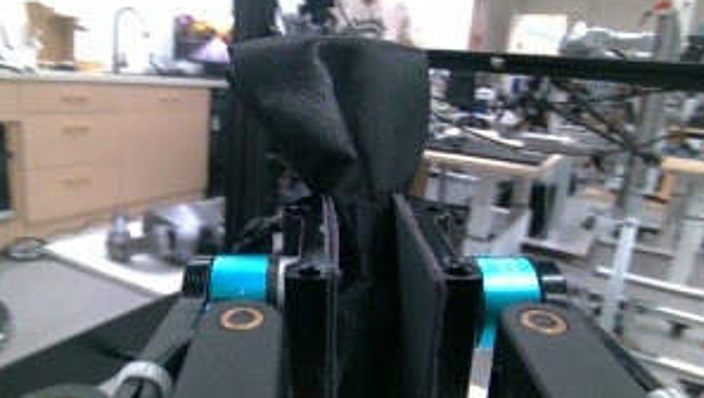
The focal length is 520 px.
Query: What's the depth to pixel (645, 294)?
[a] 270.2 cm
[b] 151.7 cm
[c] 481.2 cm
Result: [a] 270.2 cm
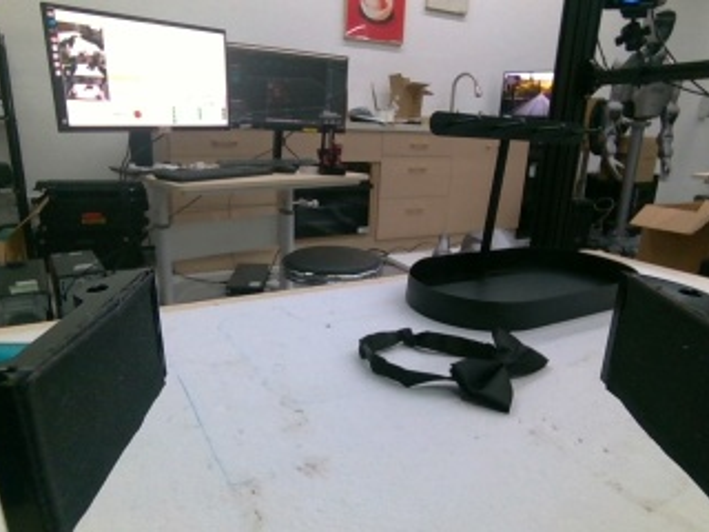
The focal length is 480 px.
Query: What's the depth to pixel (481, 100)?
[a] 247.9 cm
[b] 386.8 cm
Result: [b] 386.8 cm
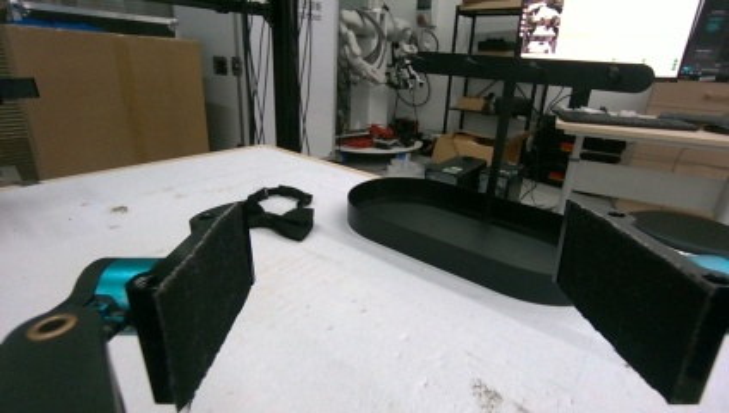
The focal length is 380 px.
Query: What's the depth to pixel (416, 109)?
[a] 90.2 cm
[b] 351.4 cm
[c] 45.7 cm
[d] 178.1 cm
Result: [b] 351.4 cm
